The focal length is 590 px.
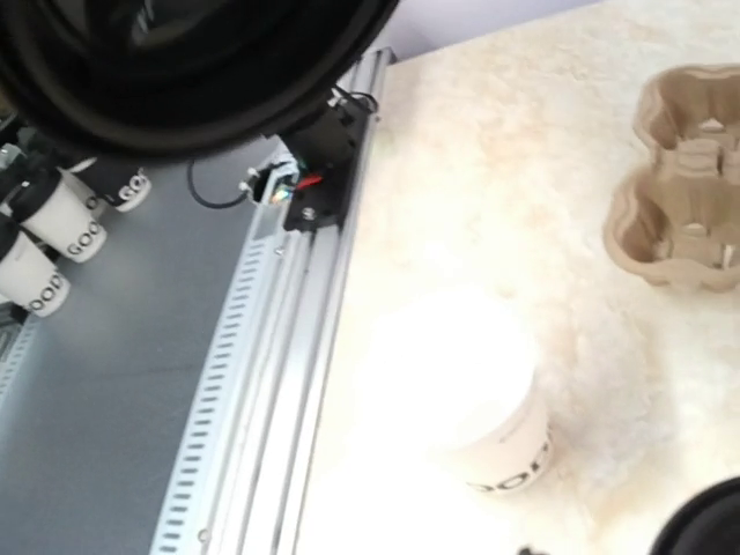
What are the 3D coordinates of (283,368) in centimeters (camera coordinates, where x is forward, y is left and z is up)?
(48.1, 6.6, -7.4)

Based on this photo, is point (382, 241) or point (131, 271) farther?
point (131, 271)

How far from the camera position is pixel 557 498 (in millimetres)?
321

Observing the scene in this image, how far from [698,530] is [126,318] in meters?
0.594

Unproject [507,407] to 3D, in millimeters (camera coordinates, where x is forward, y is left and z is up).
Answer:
(258, -64, -58)

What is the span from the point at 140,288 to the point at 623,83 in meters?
0.555

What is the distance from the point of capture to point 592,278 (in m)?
0.402

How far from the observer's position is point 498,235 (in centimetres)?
46.7

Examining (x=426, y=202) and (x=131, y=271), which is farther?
(x=131, y=271)

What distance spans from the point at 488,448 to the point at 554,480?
0.091m

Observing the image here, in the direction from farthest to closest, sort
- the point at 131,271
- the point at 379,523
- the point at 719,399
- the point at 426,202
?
the point at 131,271 > the point at 426,202 > the point at 379,523 > the point at 719,399

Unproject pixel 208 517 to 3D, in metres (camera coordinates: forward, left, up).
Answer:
(0.418, 0.117, -0.180)

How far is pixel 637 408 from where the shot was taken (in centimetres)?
33.1

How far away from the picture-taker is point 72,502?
0.490m

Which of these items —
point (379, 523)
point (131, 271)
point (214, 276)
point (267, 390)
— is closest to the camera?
point (379, 523)

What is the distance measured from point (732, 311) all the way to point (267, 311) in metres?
0.375

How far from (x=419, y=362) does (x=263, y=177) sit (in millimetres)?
457

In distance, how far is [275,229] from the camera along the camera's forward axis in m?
0.604

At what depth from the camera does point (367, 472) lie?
1.277 ft

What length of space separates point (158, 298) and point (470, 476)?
0.436 m

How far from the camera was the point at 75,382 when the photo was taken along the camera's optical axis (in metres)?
0.603

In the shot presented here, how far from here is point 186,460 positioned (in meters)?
0.463
